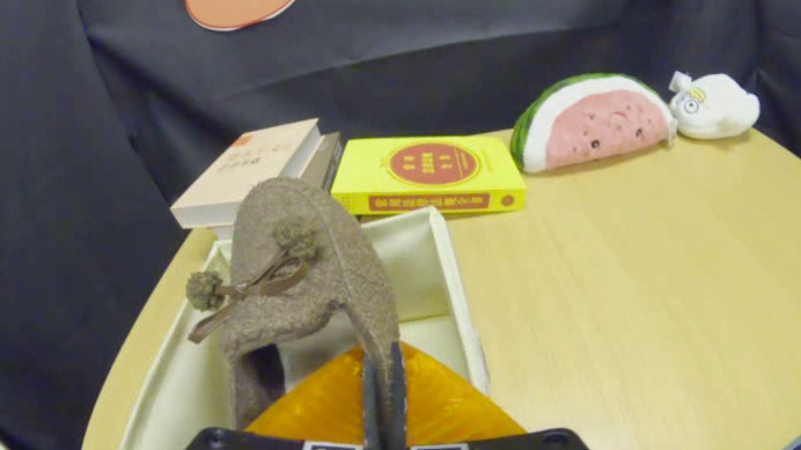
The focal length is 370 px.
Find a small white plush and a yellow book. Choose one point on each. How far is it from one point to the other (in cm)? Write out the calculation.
Small white plush: at (705, 118), depth ≈ 49.6 cm
Yellow book: at (402, 172), depth ≈ 52.6 cm
Offset across the image ≈ 56.6 cm
Depth offset = 52.6 - 49.6 = 3.0 cm
Straight-line distance = √(offset across the image² + depth offset²) = √(56.6² + 3.0²) = 56.7 cm
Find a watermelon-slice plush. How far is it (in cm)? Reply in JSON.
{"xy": [597, 118], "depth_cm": 51.2}
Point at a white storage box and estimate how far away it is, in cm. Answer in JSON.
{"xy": [181, 398], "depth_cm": 16.4}
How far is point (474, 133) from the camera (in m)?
0.862
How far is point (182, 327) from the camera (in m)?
0.204
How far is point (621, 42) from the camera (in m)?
0.732
